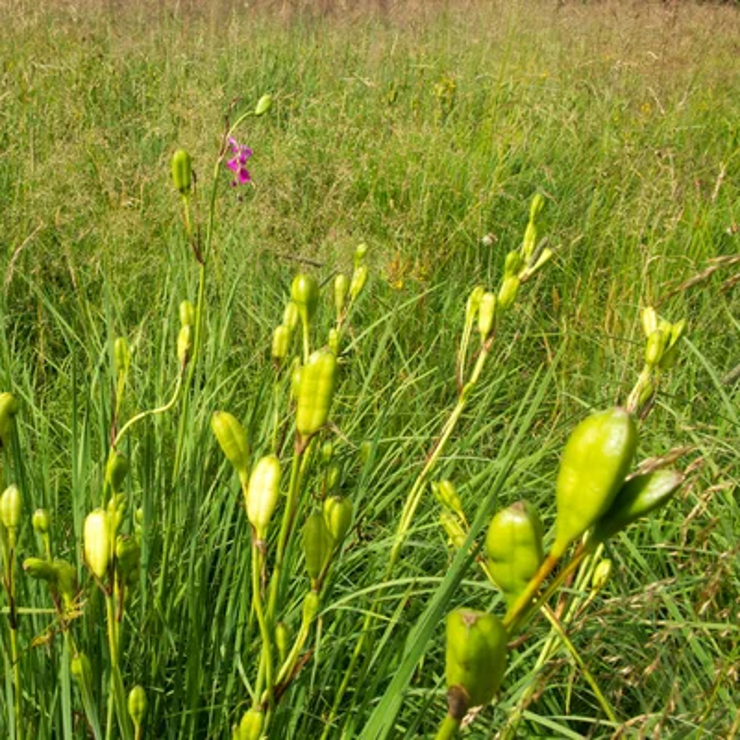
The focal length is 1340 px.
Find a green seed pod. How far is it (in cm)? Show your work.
Location: (592, 472)
Opposite edges: (555, 555), (620, 409)
Size in the image = √((620 − 555)² + (555 − 409)²) = 160 px
Real size ≈ 3.4 cm
Depth = focal length × real size / size in the image = 1340 × 3.4 / 160 = 28.5 cm
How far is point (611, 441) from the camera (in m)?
0.280
